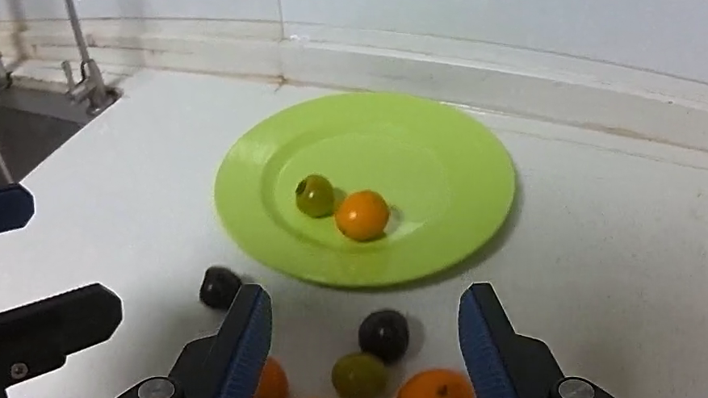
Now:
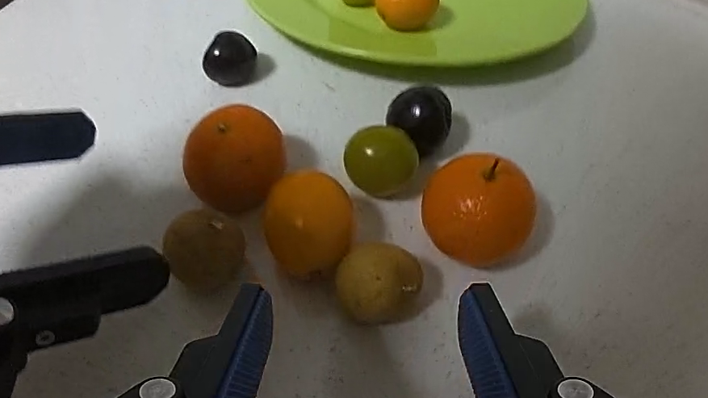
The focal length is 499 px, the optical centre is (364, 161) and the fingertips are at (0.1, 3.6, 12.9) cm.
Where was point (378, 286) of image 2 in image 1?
out of view
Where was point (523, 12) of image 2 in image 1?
[462, 203]
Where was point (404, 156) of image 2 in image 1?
[378, 375]
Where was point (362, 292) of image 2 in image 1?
out of view
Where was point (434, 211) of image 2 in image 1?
out of view
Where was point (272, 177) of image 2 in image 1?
out of view
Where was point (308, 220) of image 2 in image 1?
out of view
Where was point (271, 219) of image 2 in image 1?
out of view
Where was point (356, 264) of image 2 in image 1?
out of view
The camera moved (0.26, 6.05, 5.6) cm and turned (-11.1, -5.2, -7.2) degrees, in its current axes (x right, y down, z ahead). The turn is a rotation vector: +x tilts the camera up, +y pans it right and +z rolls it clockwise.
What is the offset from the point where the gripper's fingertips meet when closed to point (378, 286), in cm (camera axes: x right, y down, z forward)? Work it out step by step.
Same point in image 1: out of view, so can't triangulate
Depth ≈ 14.5 cm
Right of the camera = (x − centre x) × depth / focal length = (378 − 364) × 14.5 / 499 = 0.4 cm
Down from the camera = (y − centre y) × depth / focal length = (286 − 161) × 14.5 / 499 = 3.6 cm
From the fingertips = (right, down, depth) − fingertips = (0.4, 3.6, 14.5) − (0.1, 3.6, 12.9) = (0.3, 0.0, 1.6) cm
Would the fingertips close on that exact spot? no
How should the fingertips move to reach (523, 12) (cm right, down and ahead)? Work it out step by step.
Same point in image 1: (462, 203)
Lens distortion: too large to triangulate
Depth ≈ 27.1 cm
Right of the camera ≈ 9.3 cm
Down from the camera ≈ -8.7 cm
From the fingertips = (right, down, depth) − fingertips = (9.3, -8.7, 27.1) − (0.1, 3.6, 12.9) = (9.2, -12.3, 14.2) cm
Would the fingertips close on that exact spot? no
